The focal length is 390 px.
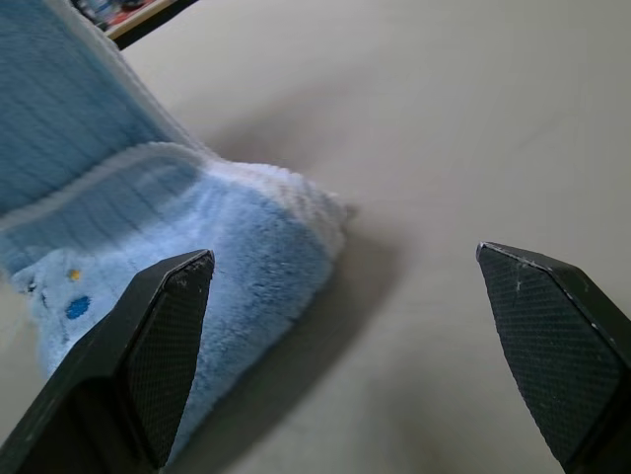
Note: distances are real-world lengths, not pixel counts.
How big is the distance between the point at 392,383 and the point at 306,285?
4.3 cm

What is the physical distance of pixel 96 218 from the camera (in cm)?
18.3

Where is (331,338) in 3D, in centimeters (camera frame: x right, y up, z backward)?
(0.7, -3.6, -13.6)

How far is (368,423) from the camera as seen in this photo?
113mm

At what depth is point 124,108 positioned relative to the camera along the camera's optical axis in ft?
0.67

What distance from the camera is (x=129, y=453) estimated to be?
61mm

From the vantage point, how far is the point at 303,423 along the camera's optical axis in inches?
4.82

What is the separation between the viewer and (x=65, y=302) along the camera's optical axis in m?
0.15

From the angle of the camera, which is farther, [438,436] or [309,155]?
[309,155]

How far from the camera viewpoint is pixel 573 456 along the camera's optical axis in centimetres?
6.5

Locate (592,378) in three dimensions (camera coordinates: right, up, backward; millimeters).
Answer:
(45, -23, -61)

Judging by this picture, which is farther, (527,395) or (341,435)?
(341,435)

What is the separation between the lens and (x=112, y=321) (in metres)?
0.06

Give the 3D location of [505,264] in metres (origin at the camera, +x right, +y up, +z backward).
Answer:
(0.044, -0.006, -0.087)

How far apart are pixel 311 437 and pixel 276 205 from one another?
7.6 cm

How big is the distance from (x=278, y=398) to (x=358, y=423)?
0.03 m

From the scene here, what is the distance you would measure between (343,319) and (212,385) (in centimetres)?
4.9

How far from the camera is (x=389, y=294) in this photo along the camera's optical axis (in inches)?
5.42

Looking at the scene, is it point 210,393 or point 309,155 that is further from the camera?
point 309,155

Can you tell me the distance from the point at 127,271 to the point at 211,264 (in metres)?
0.07

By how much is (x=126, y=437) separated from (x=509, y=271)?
0.08 m

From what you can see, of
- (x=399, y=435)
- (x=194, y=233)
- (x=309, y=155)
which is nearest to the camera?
(x=399, y=435)

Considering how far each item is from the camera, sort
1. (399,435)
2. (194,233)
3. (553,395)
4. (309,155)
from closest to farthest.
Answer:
1. (553,395)
2. (399,435)
3. (194,233)
4. (309,155)
